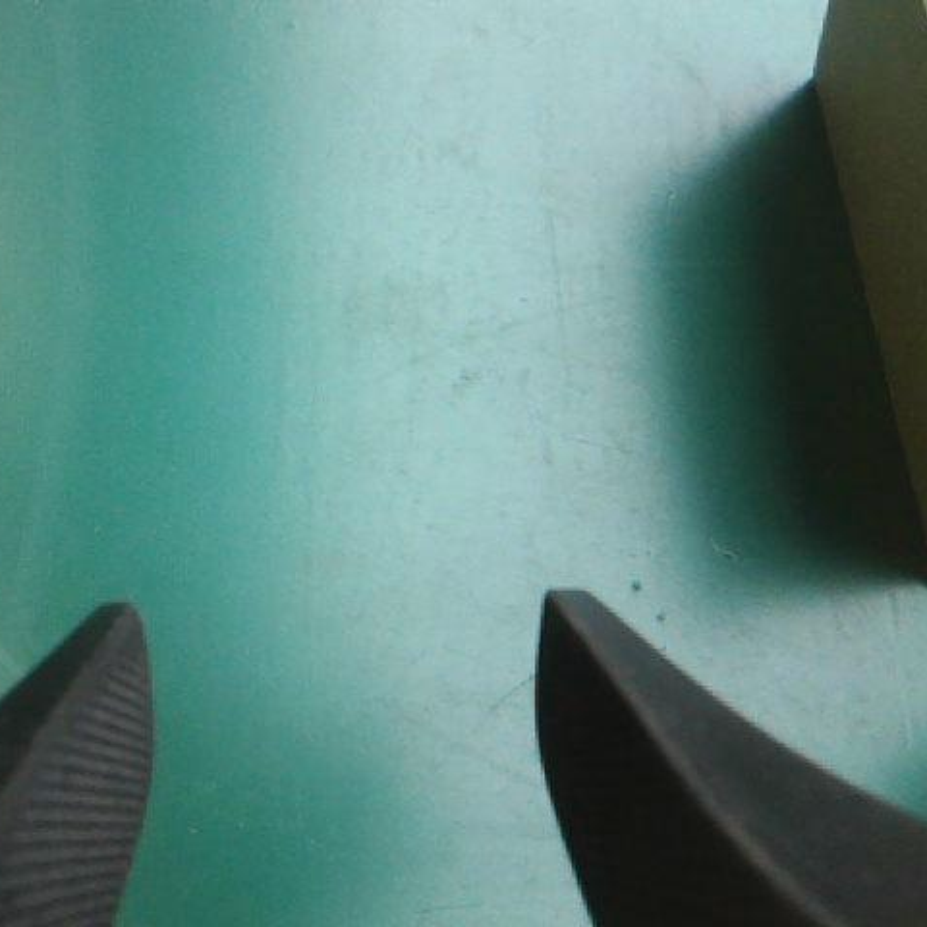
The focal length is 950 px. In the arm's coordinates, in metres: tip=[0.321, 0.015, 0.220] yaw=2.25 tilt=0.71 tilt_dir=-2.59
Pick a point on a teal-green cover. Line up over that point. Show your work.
Teal-green cover: pixel (362, 292)
Spot straight below the gripper: (286, 716)
Error right in the image: about 0.025 m
Error up in the image: about 0.130 m
Image right, in the arm's axes = (cos(yaw), sin(yaw)) = (cos(2.25), sin(2.25)) = (-0.628, 0.778)
Image up, in the arm's axes = (-sin(yaw), cos(yaw)) = (-0.778, -0.628)
Move = error right * image right + error up * image up = 0.025 * (-0.628, 0.778) + 0.130 * (-0.778, -0.628) = (-0.117, -0.062) m
New position = tip + move = (0.321, 0.015) + (-0.117, -0.062) = (0.204, -0.047) m
Distance to move = sqrt((-0.117)^2 + (-0.062)^2) = 0.132 m
Lined up to begin with (within 0.02 m)? 0.132 >= 0.02, so no
